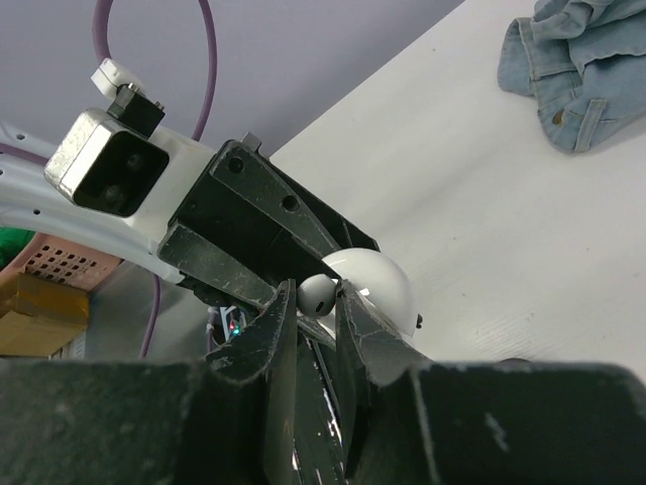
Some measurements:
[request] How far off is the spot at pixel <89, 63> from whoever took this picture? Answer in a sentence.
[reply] The camera sees the spot at pixel <89, 63> at a depth of 55.7 cm.
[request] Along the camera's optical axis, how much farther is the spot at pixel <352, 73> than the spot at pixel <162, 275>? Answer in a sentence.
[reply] The offset in depth of the spot at pixel <352, 73> relative to the spot at pixel <162, 275> is 26.7 cm.
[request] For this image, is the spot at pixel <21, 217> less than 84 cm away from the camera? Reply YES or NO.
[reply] YES
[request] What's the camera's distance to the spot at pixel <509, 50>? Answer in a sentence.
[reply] The camera sees the spot at pixel <509, 50> at a depth of 49.8 cm.
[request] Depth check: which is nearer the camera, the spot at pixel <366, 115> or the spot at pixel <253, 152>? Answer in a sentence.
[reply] Between the spot at pixel <366, 115> and the spot at pixel <253, 152>, the one that comes first in depth is the spot at pixel <253, 152>.
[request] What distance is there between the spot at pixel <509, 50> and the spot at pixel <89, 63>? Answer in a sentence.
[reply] The distance of the spot at pixel <509, 50> from the spot at pixel <89, 63> is about 57.4 cm.
